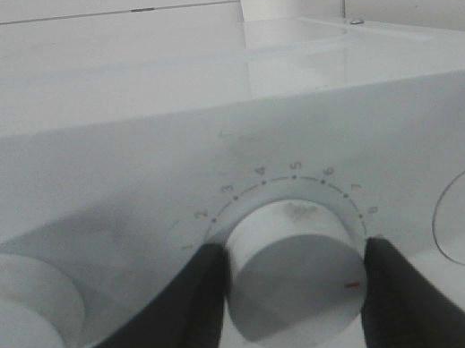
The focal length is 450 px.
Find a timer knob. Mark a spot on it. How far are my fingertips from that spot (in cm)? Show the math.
Where the fingertips would meet: at (287, 277), depth ~ 12.0 cm
Timer knob: at (297, 290), depth ~ 10.6 cm
Forward = object depth - fingertip depth = 10.6 - 12.0 = -1.4 cm
Right of the fingertips ~ 0.2 cm
Down from the fingertips ~ -0.1 cm
Straight-line distance = sqrt(forward**2 + right**2 + down**2) = sqrt((-1.4)**2 + 0.2**2 + (-0.1)**2) = 1.4 cm
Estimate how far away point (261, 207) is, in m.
0.114
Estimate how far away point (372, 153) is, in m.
0.119
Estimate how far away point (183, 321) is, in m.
0.079
